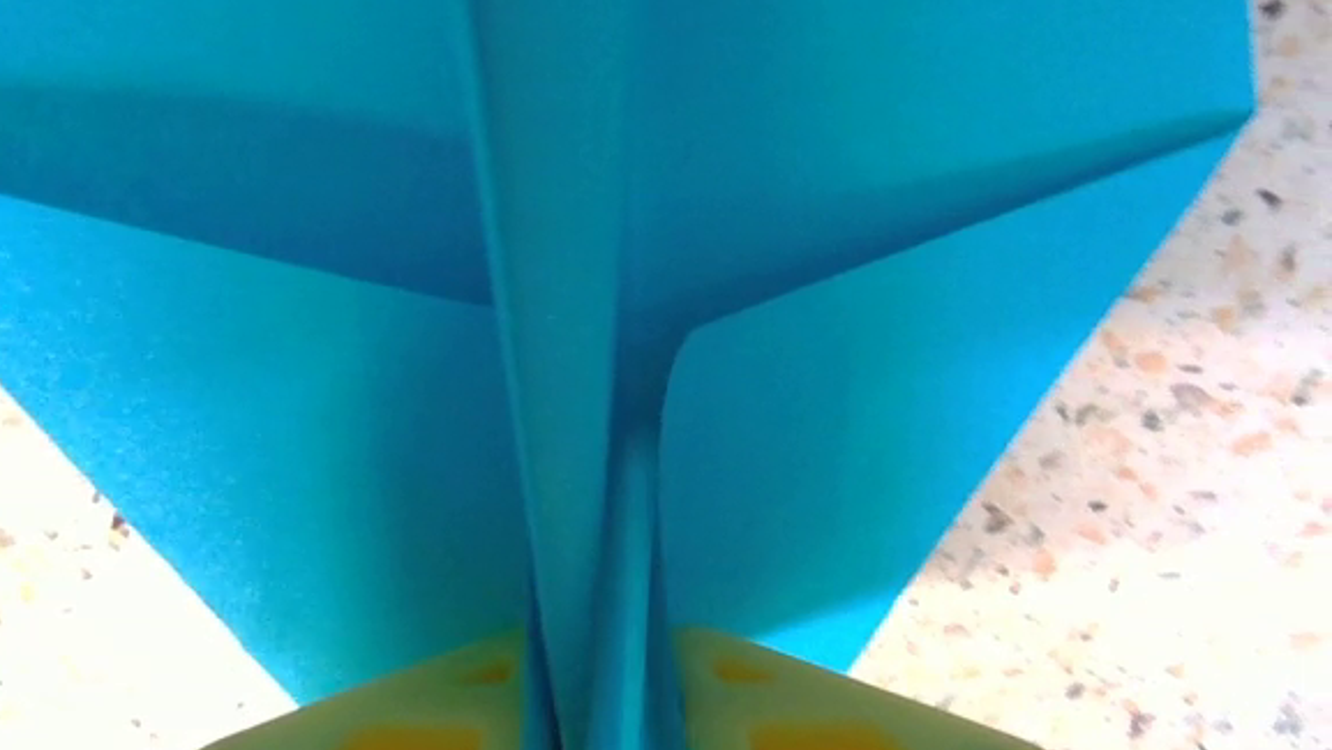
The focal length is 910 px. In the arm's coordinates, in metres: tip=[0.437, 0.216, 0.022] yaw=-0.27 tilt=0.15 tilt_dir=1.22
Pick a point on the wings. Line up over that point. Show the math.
Wings: pixel (894, 116)
Spot straight below the gripper: (610, 667)
Gap right in the picture ≈ 0.026 m
Gap up in the picture ≈ 0.055 m
Picture right, in the arm's axes = (cos(yaw), sin(yaw)) = (cos(-0.27), sin(-0.27)) = (0.964, -0.267)
Picture up, in the arm's axes = (-sin(yaw), cos(yaw)) = (0.267, 0.964)
Move = gap right · picture right + gap up · picture up = 0.026 · (0.964, -0.267) + 0.055 · (0.267, 0.964) = (0.040, 0.046) m
Target = tip + move = (0.437, 0.216) + (0.040, 0.046) = (0.477, 0.262) m
Length of the move = √(0.040² + 0.046²) = 0.061 m
Lined up before moving (within 0.02 m)? 0.061 ≥ 0.02, so no
